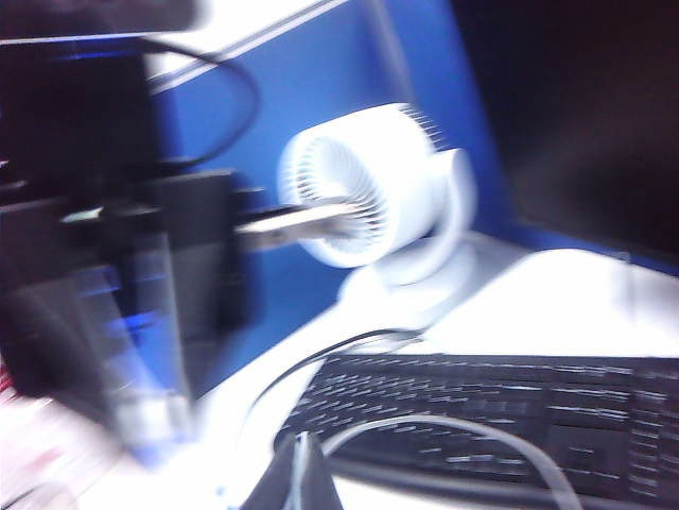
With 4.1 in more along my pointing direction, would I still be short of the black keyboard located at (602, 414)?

yes

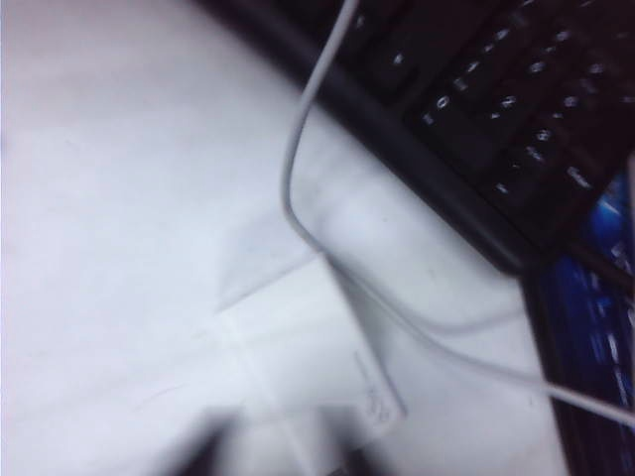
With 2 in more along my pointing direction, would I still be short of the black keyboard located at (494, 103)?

yes

